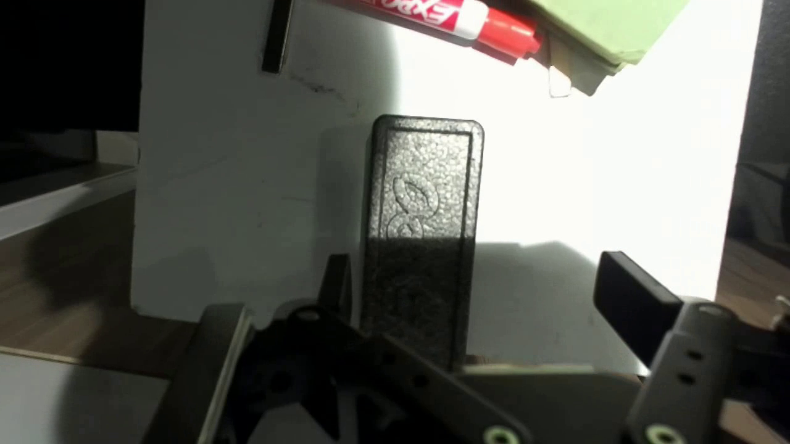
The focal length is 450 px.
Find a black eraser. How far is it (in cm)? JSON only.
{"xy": [423, 229], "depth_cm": 22.7}
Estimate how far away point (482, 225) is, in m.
0.227
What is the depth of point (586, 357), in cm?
22.9
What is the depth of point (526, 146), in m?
0.220
